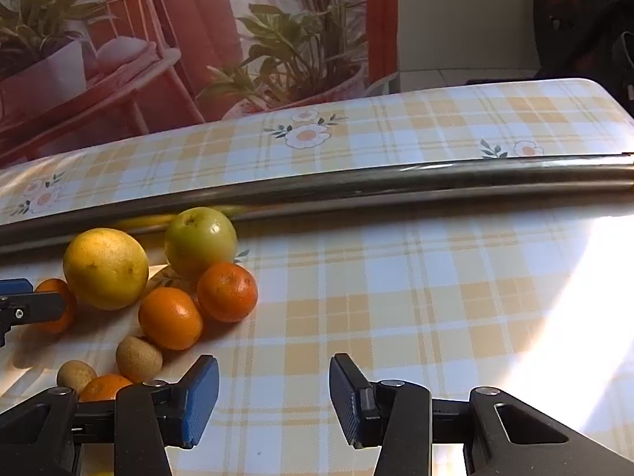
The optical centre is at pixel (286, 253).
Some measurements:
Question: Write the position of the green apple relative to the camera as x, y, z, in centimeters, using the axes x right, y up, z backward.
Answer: -4.4, 1.6, -26.1

